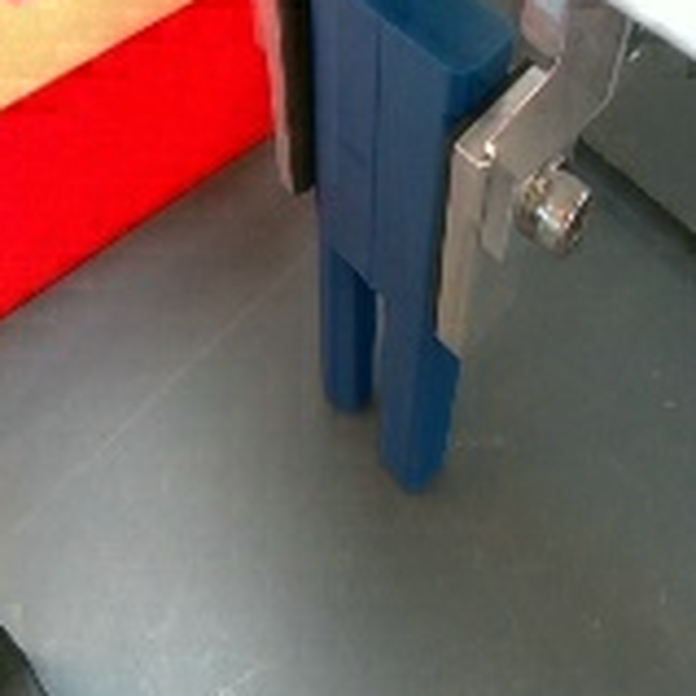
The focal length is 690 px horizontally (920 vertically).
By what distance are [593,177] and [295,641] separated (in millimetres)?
160

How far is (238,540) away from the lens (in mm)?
178

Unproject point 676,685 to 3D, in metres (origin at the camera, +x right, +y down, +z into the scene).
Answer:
(0.079, 0.061, 0.162)

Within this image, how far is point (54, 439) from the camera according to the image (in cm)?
19.1

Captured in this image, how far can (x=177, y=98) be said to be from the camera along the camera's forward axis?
0.213 metres

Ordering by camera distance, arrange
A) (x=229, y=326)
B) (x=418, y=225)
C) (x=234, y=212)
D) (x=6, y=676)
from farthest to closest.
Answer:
(x=234, y=212), (x=229, y=326), (x=6, y=676), (x=418, y=225)

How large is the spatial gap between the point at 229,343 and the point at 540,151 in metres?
0.121

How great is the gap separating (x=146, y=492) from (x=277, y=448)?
0.036 metres

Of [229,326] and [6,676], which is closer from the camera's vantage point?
[6,676]

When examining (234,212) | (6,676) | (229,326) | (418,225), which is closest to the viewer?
(418,225)

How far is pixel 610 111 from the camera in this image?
232 mm

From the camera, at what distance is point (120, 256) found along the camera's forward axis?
22.2cm

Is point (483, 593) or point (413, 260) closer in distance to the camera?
point (413, 260)

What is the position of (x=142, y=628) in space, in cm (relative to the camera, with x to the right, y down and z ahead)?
(-5.0, 5.2, 16.7)

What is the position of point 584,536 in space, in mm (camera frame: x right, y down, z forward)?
(63, 37, 179)

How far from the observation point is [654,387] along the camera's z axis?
0.659 ft

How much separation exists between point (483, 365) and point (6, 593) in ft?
0.449

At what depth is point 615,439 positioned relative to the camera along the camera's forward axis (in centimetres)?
19.3

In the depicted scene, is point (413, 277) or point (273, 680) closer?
point (413, 277)

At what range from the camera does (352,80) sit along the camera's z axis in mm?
124

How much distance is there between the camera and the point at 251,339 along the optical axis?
20.8cm

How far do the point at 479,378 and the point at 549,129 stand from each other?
0.101 m

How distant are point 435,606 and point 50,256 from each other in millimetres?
139
